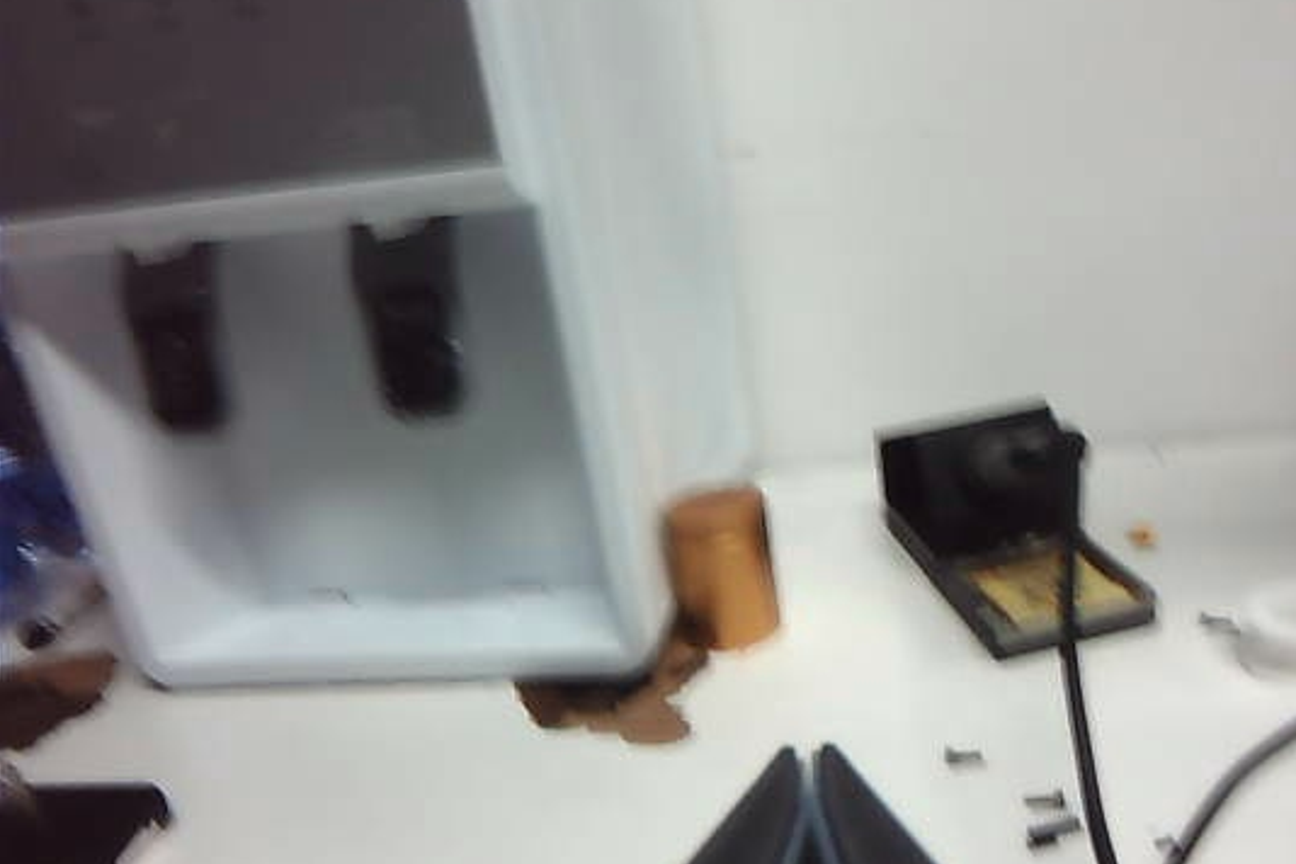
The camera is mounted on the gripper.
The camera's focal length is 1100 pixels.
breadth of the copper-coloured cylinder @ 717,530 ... 2 inches
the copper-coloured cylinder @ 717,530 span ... 3 inches
